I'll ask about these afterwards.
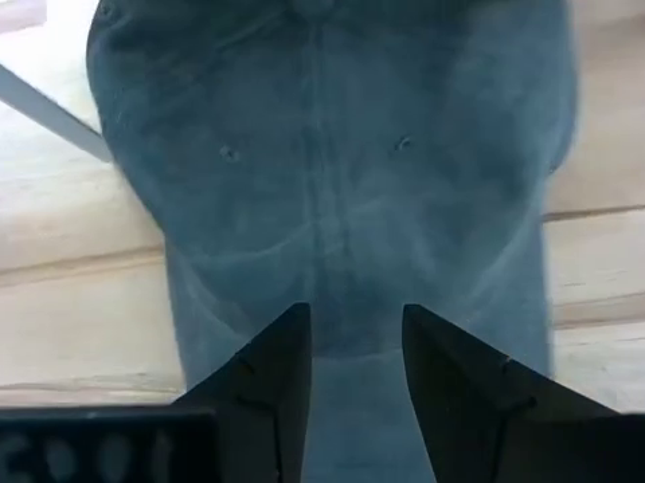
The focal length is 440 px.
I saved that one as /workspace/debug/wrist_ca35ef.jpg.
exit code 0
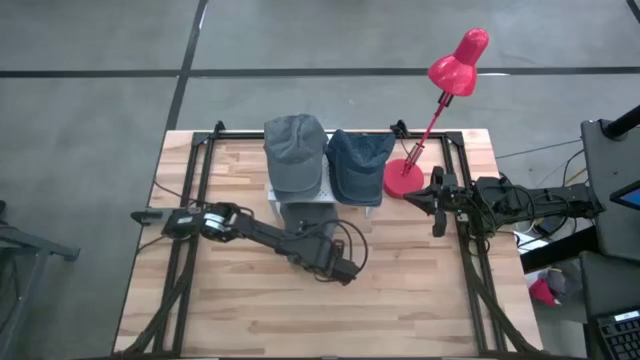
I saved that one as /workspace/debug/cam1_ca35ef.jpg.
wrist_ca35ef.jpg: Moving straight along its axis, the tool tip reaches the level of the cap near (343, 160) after three inches.
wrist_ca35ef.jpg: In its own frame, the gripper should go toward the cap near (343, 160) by zero inches left and one inch up.
